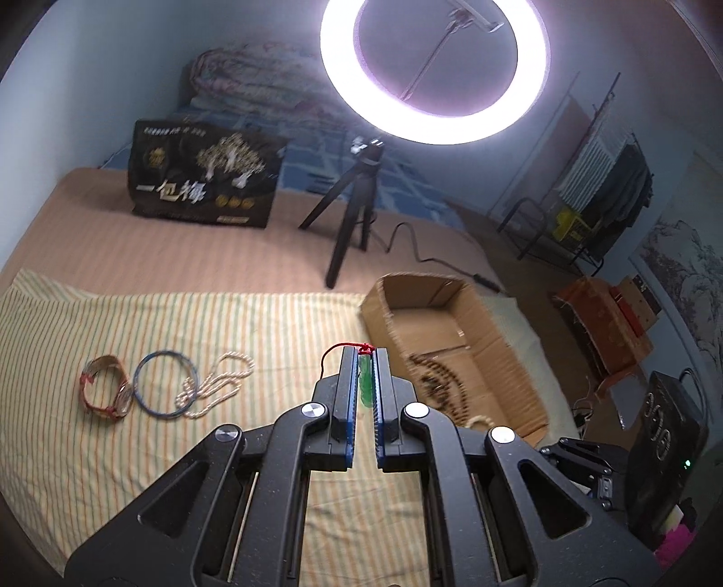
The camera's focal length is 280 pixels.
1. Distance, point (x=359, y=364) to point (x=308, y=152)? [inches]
It's about 30.5 inches.
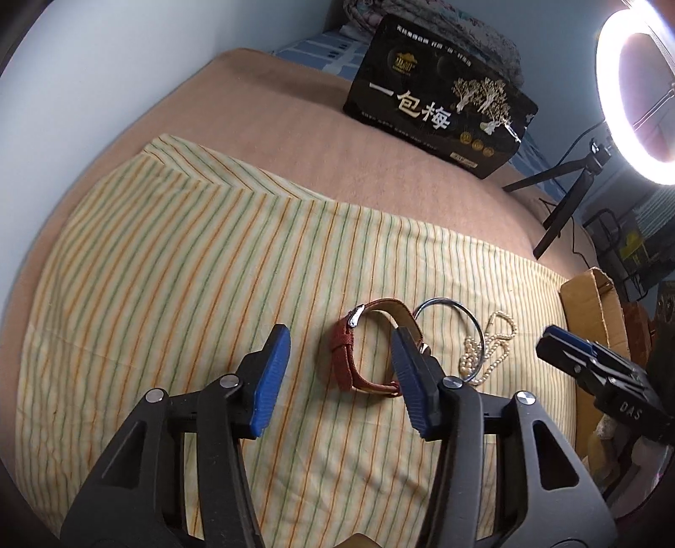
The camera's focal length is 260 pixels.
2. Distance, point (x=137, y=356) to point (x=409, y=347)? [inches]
It's about 5.5 inches.
